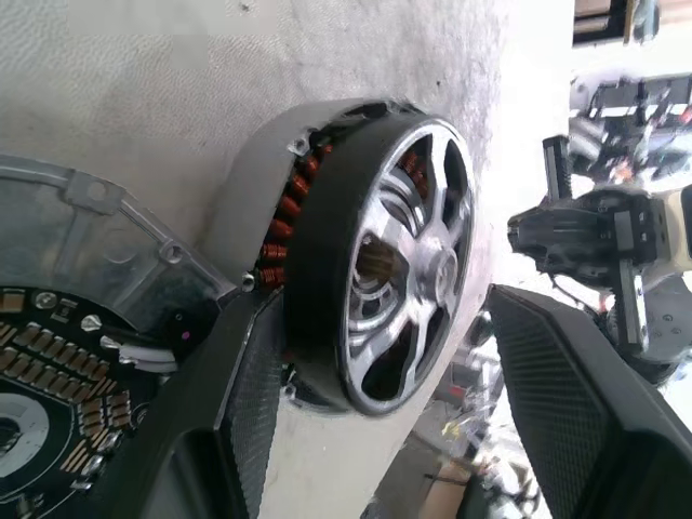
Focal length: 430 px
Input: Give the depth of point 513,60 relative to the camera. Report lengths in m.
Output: 0.362
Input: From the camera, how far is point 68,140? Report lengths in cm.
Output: 8.5
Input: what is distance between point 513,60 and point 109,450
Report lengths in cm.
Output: 39.7
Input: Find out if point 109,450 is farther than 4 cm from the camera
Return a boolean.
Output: true
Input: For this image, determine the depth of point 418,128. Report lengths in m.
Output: 0.114
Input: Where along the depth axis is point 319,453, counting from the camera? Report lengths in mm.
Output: 196
